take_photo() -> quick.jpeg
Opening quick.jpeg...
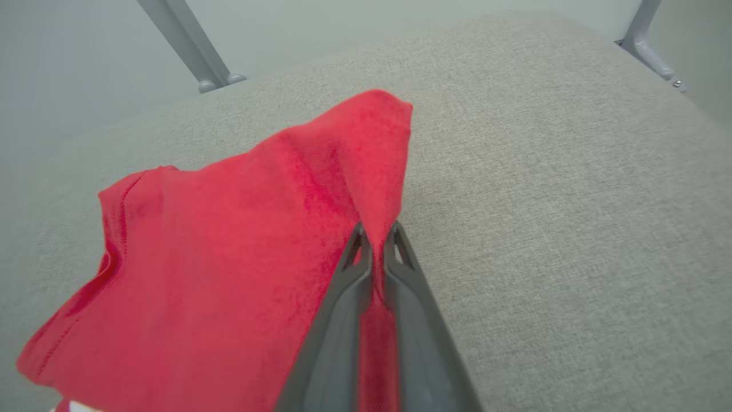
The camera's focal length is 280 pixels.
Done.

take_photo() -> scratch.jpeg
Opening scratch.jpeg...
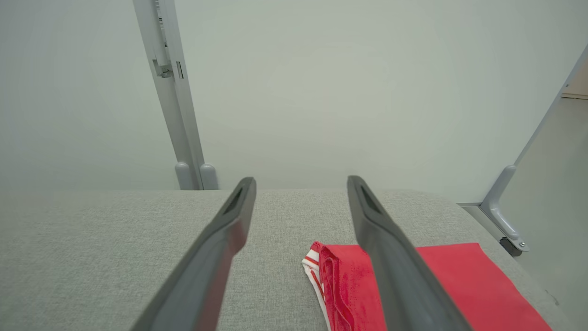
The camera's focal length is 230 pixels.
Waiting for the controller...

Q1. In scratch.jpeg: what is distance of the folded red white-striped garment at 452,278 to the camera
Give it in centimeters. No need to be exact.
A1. Around 22 cm.

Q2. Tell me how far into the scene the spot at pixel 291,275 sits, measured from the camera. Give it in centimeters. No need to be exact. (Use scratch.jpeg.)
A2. It's roughly 24 cm from the lens.

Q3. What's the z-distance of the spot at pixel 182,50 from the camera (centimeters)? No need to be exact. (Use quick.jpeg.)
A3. Roughly 54 cm from the viewpoint.

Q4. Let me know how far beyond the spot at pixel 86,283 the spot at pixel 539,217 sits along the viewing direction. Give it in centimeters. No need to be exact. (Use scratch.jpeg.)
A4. 61 cm behind.

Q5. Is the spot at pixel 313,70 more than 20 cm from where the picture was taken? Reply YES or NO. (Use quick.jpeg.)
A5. YES

